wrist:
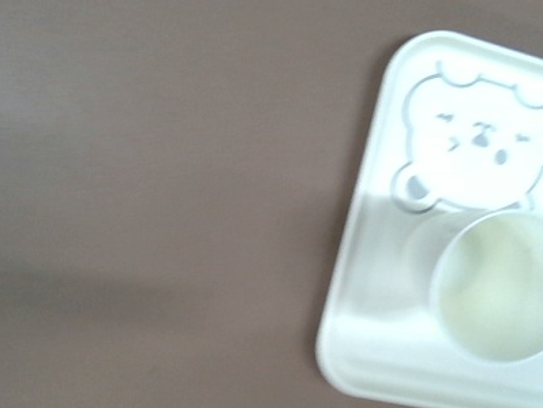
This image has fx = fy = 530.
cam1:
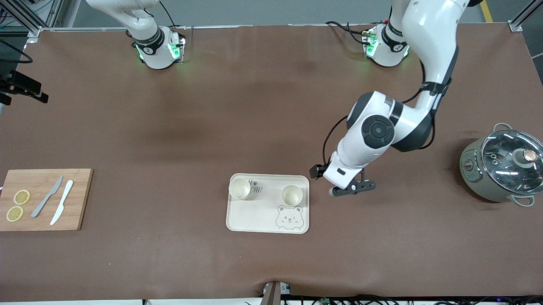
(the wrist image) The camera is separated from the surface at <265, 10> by 30.9 cm.
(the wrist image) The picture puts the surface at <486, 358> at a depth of 24.4 cm.
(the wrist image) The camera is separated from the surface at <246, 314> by 32.0 cm.
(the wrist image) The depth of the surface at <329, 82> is 31.3 cm.
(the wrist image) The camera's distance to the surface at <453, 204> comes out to 31.8 cm.
